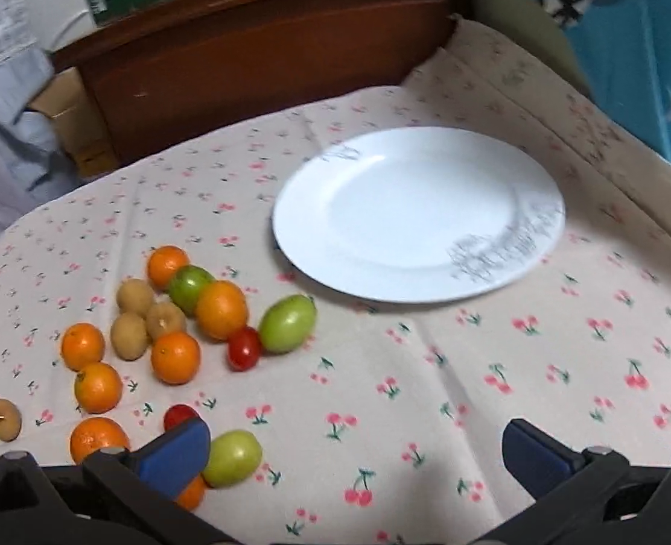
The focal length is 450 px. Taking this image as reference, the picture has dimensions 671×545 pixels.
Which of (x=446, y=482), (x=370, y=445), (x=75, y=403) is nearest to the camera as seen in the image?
(x=446, y=482)

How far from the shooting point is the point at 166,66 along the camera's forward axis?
1.490ft

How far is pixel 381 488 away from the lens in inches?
7.14

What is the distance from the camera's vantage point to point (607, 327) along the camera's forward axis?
0.714 feet

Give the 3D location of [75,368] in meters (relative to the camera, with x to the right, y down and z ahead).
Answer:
(-0.175, 0.060, 0.260)

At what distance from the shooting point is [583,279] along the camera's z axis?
0.802 feet

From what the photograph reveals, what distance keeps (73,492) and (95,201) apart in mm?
431

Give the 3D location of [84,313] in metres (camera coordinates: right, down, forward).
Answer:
(-0.194, 0.027, 0.307)

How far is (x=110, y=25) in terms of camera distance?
0.395 metres

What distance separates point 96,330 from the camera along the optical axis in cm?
27.0

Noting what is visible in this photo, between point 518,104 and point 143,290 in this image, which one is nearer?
point 143,290

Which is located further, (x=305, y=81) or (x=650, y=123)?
(x=305, y=81)

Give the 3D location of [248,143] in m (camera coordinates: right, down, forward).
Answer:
(-0.089, -0.133, 0.443)

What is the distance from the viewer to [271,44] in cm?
45.2

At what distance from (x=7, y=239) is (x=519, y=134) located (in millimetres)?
549

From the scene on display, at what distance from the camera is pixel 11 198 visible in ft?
1.890

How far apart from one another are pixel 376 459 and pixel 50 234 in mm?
412

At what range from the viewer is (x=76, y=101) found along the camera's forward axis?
673 mm

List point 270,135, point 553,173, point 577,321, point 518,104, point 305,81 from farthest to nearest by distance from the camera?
point 305,81
point 270,135
point 518,104
point 553,173
point 577,321

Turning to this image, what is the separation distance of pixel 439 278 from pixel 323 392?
0.093 m

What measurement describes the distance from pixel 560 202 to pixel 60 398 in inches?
14.46

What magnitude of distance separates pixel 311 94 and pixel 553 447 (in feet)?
1.593
